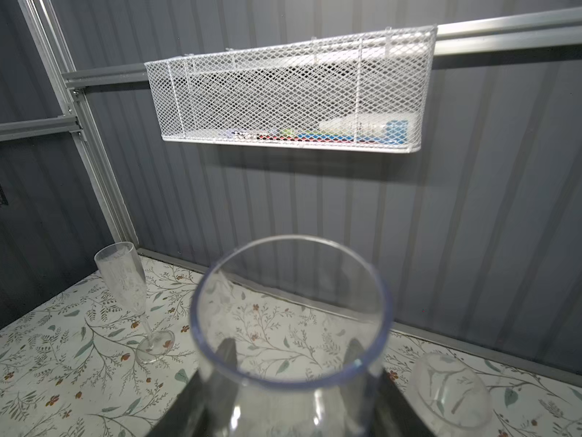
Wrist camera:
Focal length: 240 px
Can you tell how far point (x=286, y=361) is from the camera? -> ~0.097 m
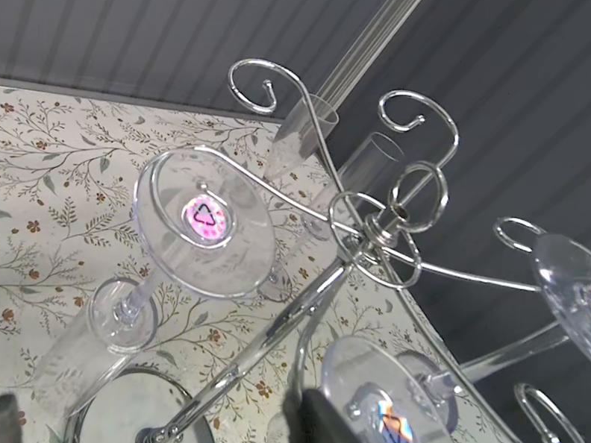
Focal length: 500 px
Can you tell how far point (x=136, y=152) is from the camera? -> ~0.723 m
